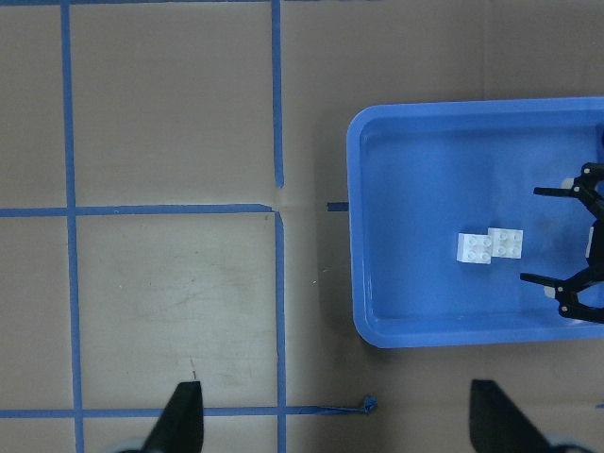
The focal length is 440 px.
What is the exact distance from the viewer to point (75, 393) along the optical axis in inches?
20.46

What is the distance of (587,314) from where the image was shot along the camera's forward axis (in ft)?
1.340

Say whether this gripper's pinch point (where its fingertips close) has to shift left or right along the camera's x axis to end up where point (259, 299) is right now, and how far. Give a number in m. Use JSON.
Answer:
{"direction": "left", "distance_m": 0.067}

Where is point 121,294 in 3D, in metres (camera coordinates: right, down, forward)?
(-0.218, 0.082, 0.516)

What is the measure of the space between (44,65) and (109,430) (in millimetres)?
438

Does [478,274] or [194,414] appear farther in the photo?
[478,274]

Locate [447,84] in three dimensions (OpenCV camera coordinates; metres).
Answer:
(0.164, -0.164, 0.507)

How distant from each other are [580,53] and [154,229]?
1.767 feet

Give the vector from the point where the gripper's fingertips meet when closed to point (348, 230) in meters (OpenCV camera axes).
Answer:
(0.038, -0.053, 0.352)

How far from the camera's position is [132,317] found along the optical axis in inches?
20.34

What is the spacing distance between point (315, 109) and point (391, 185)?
125 millimetres

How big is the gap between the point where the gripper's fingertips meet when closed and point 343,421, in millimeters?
402

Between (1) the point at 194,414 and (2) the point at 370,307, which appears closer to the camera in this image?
(1) the point at 194,414

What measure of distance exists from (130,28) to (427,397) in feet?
1.825

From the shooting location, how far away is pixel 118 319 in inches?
20.34

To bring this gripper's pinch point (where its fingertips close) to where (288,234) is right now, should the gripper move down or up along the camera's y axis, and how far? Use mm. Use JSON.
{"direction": "up", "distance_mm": 48}

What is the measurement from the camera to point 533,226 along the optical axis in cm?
51.1

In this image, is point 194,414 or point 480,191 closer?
point 194,414

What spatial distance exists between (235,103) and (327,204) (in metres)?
0.159

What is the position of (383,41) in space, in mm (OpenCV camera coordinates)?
(90, -213, 505)

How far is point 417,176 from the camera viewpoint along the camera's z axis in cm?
50.8

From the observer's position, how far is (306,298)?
51.6 cm

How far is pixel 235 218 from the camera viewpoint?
51.2 cm

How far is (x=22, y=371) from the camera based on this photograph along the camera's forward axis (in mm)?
519

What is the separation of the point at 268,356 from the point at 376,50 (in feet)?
1.246
